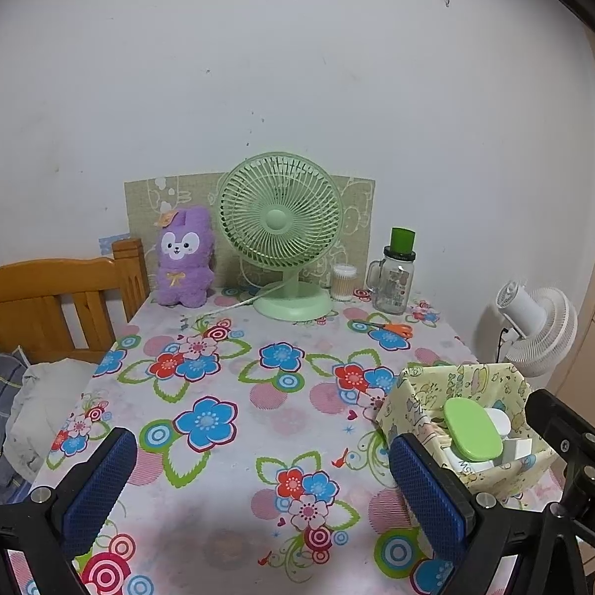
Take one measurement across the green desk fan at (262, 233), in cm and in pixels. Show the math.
Physical size ≈ 19.8 cm
Endpoints: (221, 229), (333, 242)
Size in the image = √((333 − 221)² + (242 − 229)²) = 113 px
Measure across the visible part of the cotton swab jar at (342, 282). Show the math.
Physical size ≈ 8.5 cm
Endpoints: (340, 300), (345, 264)
Size in the image = √((345 − 340)² + (300 − 264)²) = 36 px
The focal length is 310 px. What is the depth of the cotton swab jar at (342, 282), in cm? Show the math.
Depth = focal length × physical size / size in the image = 310 × 8.5 / 36 = 73.2 cm
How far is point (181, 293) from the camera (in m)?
0.650
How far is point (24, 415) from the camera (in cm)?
45.1
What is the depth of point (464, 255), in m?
0.701
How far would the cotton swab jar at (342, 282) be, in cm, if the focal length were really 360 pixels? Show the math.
Depth = focal length × physical size / size in the image = 360 × 8.5 / 36 = 85.0 cm
